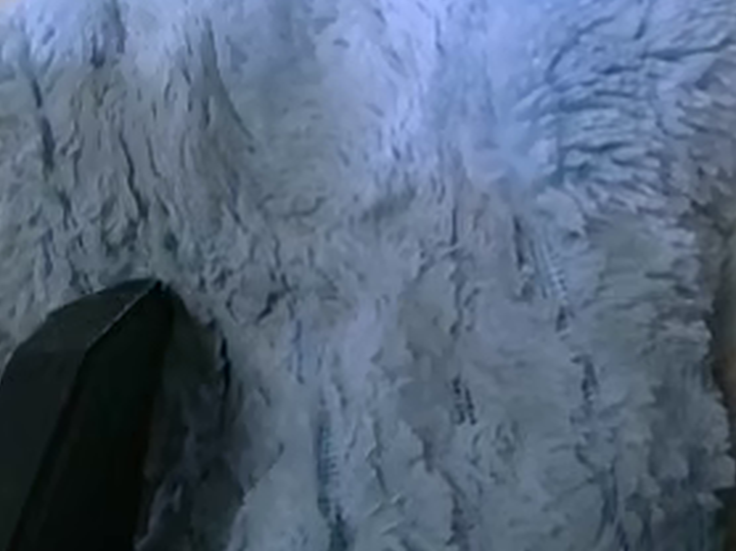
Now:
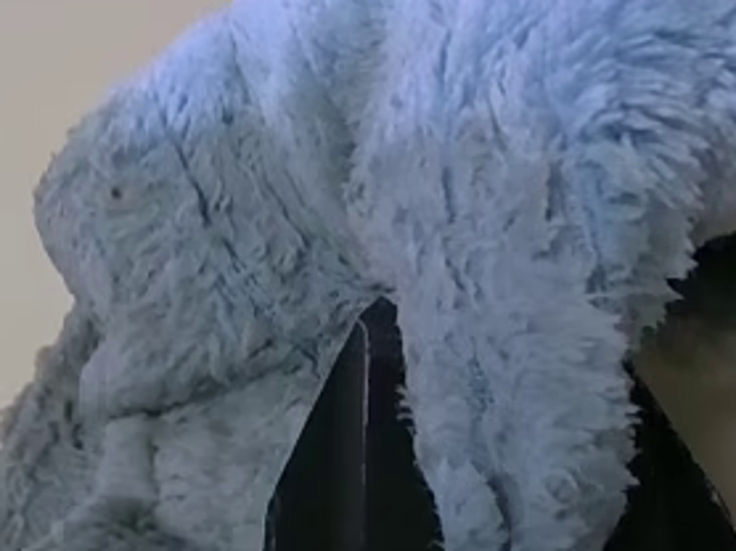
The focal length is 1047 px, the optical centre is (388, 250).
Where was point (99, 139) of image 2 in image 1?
moved
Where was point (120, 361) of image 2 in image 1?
moved
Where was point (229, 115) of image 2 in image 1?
moved
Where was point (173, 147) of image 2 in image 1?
moved
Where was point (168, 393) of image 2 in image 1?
moved
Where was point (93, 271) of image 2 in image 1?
moved
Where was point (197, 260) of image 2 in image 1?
moved
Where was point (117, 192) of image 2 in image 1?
moved
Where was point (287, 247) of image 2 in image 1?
moved
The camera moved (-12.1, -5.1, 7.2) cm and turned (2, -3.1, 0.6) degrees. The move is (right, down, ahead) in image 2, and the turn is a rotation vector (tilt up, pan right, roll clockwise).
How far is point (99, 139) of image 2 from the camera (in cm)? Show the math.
Same point in image 1: it moved, so can't triangulate
Depth by eye: about 11.9 cm
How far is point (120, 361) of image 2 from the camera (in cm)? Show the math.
Same point in image 1: it moved, so can't triangulate
Depth by eye: about 11.8 cm
